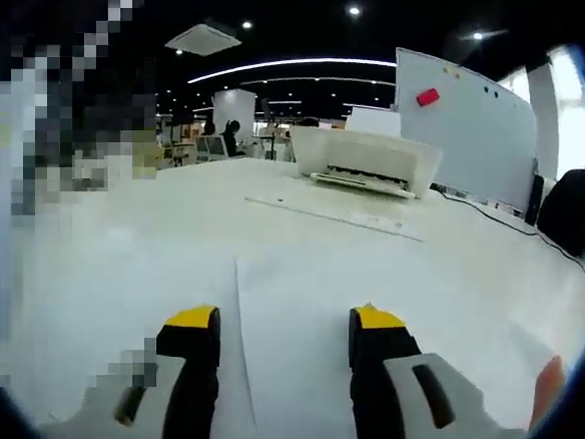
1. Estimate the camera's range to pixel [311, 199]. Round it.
Approx. 0.39m
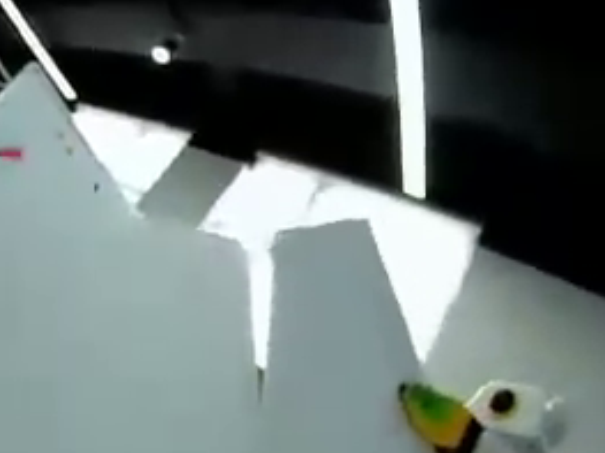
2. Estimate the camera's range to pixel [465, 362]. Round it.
Approx. 2.51m
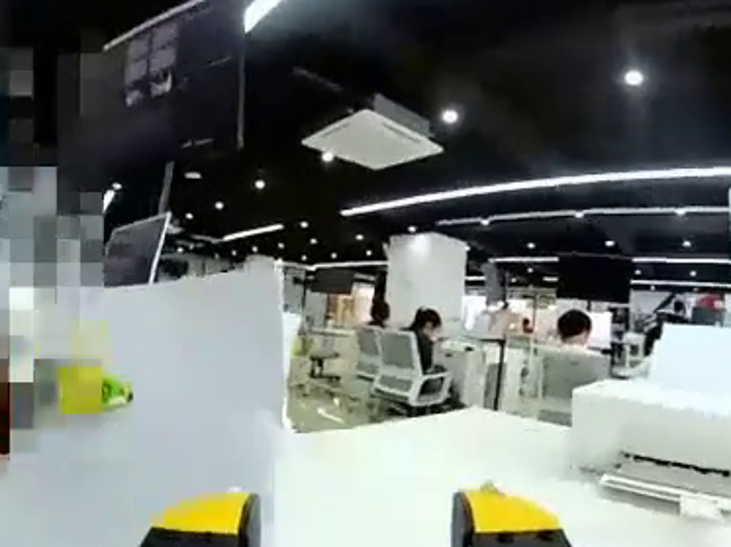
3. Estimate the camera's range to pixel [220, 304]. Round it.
Approx. 0.20m
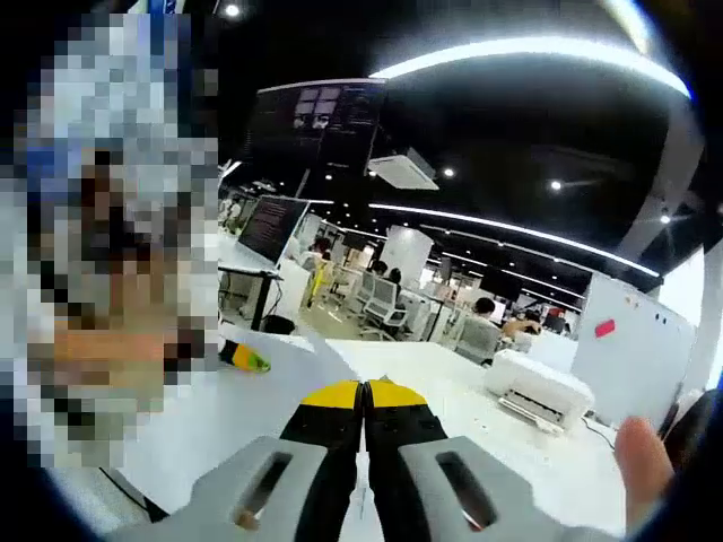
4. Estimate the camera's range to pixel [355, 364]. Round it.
Approx. 0.62m
